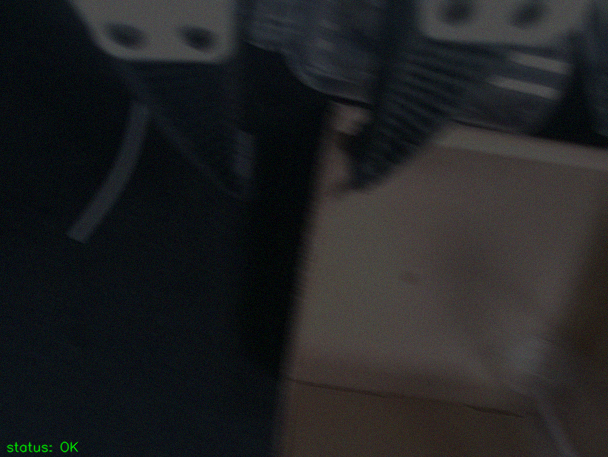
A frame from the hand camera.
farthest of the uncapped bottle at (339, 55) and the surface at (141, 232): The surface at (141, 232)
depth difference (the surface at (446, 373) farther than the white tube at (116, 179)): 0.03 metres
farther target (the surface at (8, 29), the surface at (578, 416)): The surface at (578, 416)
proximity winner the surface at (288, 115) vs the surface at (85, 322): The surface at (288, 115)
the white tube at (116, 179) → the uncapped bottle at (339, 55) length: 0.11 metres
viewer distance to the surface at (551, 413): 0.23 metres
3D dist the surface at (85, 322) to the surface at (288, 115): 0.15 metres
